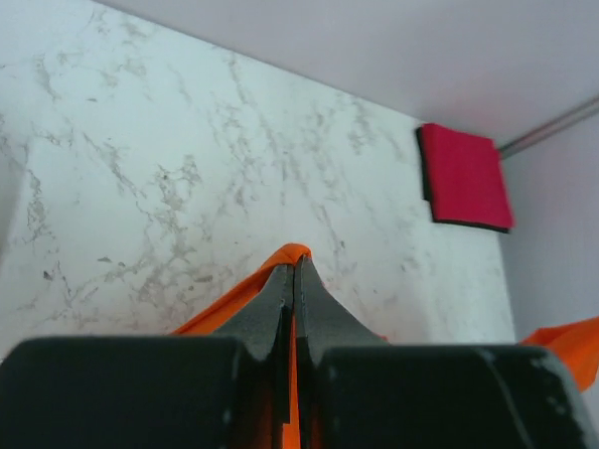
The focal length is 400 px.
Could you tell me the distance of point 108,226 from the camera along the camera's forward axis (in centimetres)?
50.0

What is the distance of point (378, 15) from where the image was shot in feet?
1.99

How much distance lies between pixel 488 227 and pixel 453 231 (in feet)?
0.30

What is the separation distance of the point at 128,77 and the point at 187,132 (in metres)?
0.12

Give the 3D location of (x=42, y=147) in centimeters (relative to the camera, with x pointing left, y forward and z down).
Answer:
(32.4, 49.1, -9.7)

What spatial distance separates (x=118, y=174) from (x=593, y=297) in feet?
2.77

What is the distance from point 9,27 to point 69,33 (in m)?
0.07

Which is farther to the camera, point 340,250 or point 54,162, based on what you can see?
point 340,250

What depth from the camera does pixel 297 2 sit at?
0.59 meters

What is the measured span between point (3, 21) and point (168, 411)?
681 mm

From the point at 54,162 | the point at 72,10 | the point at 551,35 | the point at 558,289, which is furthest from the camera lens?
the point at 558,289

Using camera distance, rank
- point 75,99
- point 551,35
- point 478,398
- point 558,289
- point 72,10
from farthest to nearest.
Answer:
point 558,289 > point 551,35 > point 72,10 > point 75,99 > point 478,398

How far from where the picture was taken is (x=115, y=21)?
0.59 m

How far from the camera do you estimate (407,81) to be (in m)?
0.75

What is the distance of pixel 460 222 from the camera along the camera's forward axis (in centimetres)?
79.7

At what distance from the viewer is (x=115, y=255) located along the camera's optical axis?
494 millimetres

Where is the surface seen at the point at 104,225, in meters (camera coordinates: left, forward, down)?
(0.248, 0.497, 0.001)

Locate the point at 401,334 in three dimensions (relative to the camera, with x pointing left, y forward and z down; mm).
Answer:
(-169, 659, 183)

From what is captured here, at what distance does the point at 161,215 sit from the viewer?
535 mm

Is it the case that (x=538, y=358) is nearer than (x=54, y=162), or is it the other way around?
(x=538, y=358)

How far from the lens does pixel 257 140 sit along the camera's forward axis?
2.121 ft

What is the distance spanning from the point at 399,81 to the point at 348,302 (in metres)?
0.43

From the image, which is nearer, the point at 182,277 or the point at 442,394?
the point at 442,394
